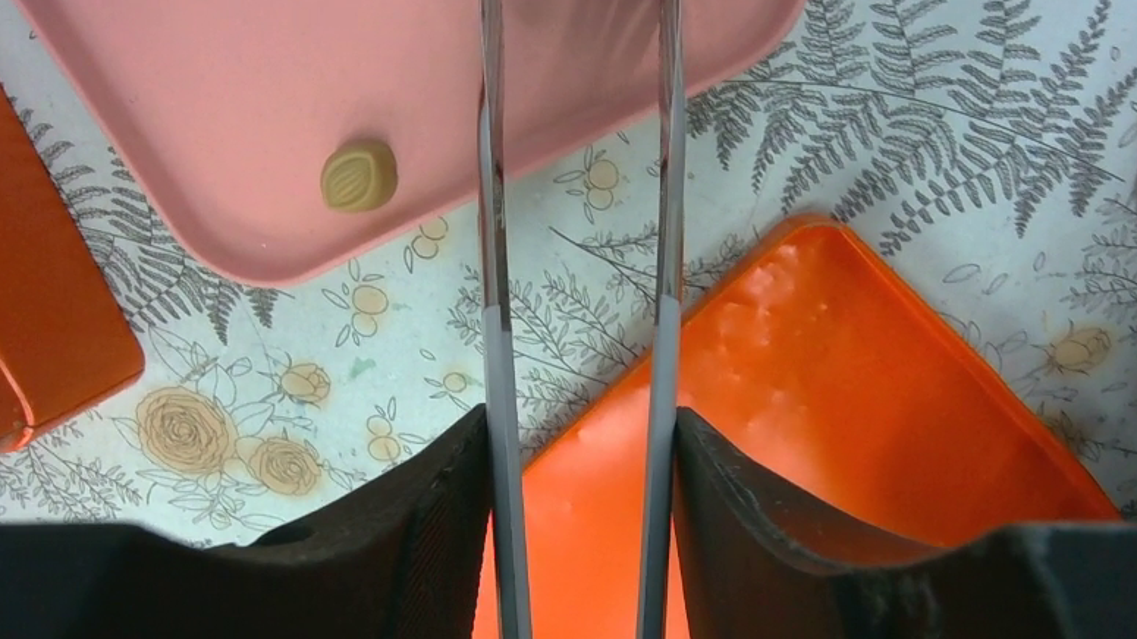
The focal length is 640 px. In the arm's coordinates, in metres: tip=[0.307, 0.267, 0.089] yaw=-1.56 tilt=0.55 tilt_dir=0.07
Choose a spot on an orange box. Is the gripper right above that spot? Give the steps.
Orange box: pixel (52, 356)
Going straight down, the gripper lands at: (594, 319)
Gap right in the image ≈ -0.173 m
Gap up in the image ≈ -0.003 m
Image right, in the arm's axes = (cos(yaw), sin(yaw)) = (cos(-1.56), sin(-1.56)) = (0.011, -1.000)
Image up, in the arm's axes = (-sin(yaw), cos(yaw)) = (1.000, 0.011)
Move = gap right × image right + gap up × image up = -0.173 × (0.011, -1.000) + (-0.003) × (1.000, 0.011) = (-0.005, 0.173) m
Target = tip + move = (0.307, 0.267) + (-0.005, 0.173) = (0.302, 0.440) m
Length of the move = √((-0.005)² + 0.173²) = 0.173 m
Lined up (within 0.02 m)? 0.173 ≥ 0.02, so no
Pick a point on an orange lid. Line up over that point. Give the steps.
Orange lid: pixel (834, 378)
Going straight down, the gripper lands at: (594, 319)
Gap right in the image ≈ 0.088 m
Gap up in the image ≈ -0.022 m
Image right, in the arm's axes = (cos(yaw), sin(yaw)) = (cos(-1.56), sin(-1.56)) = (0.011, -1.000)
Image up, in the arm's axes = (-sin(yaw), cos(yaw)) = (1.000, 0.011)
Move = gap right × image right + gap up × image up = 0.088 × (0.011, -1.000) + (-0.022) × (1.000, 0.011) = (-0.021, -0.088) m
Target = tip + move = (0.307, 0.267) + (-0.021, -0.088) = (0.286, 0.179) m
Length of the move = √((-0.021)² + (-0.088)²) = 0.090 m
Already lined up (within 0.02 m)? 0.090 ≥ 0.02, so no
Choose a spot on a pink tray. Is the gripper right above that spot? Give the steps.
Pink tray: pixel (232, 75)
Going straight down, the gripper lands at: (594, 319)
Gap right in the image ≈ -0.115 m
Gap up in the image ≈ 0.082 m
Image right, in the arm's axes = (cos(yaw), sin(yaw)) = (cos(-1.56), sin(-1.56)) = (0.011, -1.000)
Image up, in the arm's axes = (-sin(yaw), cos(yaw)) = (1.000, 0.011)
Move = gap right × image right + gap up × image up = -0.115 × (0.011, -1.000) + 0.082 × (1.000, 0.011) = (0.081, 0.116) m
Target = tip + move = (0.307, 0.267) + (0.081, 0.116) = (0.388, 0.383) m
Length of the move = √(0.081² + 0.116²) = 0.141 m
Lined up (within 0.02 m)? 0.141 ≥ 0.02, so no
